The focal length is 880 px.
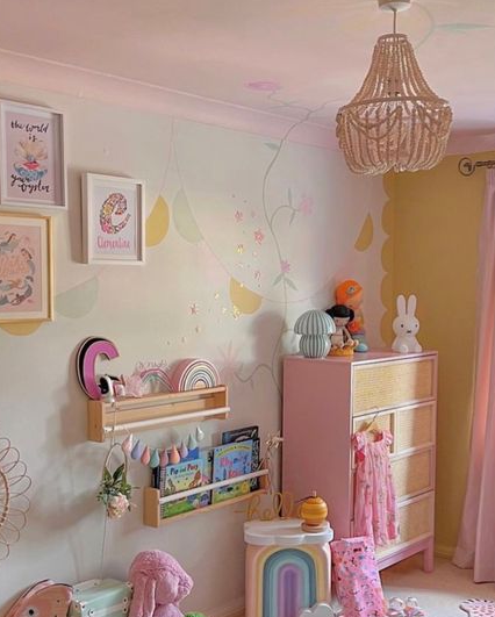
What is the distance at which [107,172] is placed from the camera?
3335 mm

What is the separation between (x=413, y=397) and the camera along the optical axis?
423 centimetres

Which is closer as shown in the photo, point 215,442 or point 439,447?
point 215,442

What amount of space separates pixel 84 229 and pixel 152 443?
88 cm

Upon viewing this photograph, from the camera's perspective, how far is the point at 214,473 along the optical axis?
146 inches

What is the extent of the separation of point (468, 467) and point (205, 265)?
1.79 m

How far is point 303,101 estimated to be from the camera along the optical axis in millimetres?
3596

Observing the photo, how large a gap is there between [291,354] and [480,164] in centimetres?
134

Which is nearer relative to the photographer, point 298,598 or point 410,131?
point 410,131

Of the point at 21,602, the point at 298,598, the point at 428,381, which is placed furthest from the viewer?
the point at 428,381

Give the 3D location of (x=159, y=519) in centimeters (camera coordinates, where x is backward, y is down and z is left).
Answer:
(-345, 84, 35)

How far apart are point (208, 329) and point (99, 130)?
92cm

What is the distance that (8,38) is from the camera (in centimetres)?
275

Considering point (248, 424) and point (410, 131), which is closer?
point (410, 131)

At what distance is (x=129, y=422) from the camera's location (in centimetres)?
333

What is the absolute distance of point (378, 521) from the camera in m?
3.90

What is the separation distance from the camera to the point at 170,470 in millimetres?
3492

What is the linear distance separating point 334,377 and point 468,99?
1.27m

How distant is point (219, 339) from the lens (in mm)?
3773

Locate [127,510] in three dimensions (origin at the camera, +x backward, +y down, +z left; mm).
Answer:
(-3339, 772, 460)

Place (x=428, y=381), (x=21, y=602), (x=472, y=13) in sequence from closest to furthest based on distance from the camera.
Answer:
(x=472, y=13) < (x=21, y=602) < (x=428, y=381)

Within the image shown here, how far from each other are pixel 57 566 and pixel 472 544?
221 cm

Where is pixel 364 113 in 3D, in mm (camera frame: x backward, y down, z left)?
(-2388, -514, -311)
